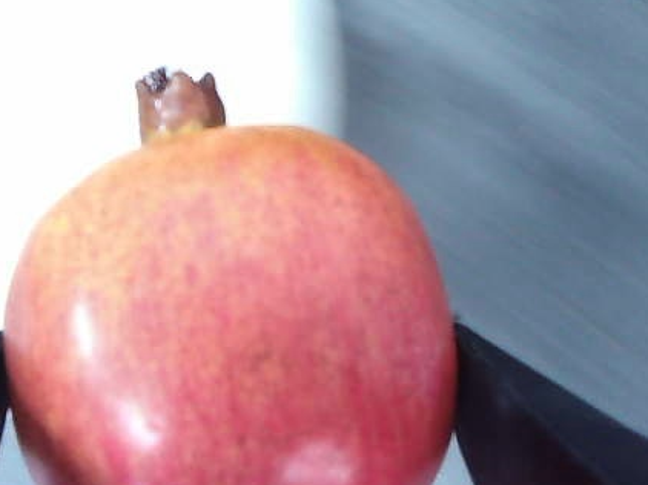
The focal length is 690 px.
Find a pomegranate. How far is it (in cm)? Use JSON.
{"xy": [231, 333], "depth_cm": 9.1}
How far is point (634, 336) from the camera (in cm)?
19.7
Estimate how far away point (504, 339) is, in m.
0.205
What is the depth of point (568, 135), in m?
0.205
